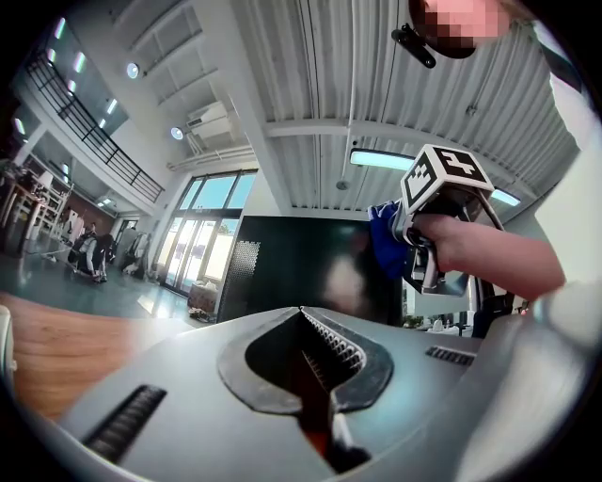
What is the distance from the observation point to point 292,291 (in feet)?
0.891

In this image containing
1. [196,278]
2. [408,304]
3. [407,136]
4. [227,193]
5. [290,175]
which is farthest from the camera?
[227,193]

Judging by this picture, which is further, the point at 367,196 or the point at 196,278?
the point at 196,278

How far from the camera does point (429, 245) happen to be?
0.144 meters

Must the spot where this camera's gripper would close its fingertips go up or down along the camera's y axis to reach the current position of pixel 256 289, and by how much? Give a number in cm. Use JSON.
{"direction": "down", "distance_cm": 5.4}

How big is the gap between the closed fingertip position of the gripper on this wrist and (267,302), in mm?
191

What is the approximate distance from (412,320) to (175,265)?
6664 millimetres

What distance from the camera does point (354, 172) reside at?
6.950ft

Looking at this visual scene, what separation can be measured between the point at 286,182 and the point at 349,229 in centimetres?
249.7

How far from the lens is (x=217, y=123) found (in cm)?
341.1

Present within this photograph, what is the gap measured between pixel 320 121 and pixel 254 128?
76.5 centimetres

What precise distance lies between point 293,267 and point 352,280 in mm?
120

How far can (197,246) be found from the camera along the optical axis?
12.186 ft

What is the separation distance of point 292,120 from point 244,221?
178.1 centimetres

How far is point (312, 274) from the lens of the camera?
0.917 feet

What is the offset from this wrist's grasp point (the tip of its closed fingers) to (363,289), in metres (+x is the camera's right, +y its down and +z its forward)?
(0.115, 0.046, 0.143)

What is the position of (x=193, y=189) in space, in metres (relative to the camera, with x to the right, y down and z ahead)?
(-4.271, -1.958, 4.791)

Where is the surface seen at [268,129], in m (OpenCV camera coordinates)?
(-0.369, -1.296, 1.433)

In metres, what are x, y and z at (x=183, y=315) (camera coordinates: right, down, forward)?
(-2.686, 1.806, 2.525)

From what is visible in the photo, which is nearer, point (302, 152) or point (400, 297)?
point (400, 297)

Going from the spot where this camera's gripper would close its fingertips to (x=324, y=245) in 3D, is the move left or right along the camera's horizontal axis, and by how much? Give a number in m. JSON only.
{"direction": "right", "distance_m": 0.044}

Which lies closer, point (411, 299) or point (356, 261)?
point (356, 261)

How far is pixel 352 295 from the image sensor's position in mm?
252

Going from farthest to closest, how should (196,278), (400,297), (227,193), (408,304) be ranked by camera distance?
(227,193) > (196,278) > (408,304) > (400,297)

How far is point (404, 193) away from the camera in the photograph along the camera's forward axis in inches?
6.29

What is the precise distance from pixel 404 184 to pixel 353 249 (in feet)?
0.532

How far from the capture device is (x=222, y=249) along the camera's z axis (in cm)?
355.5
